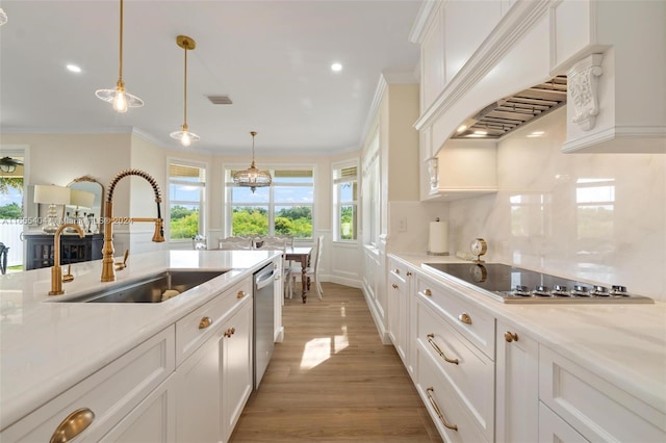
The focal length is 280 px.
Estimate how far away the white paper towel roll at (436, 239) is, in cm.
240.0
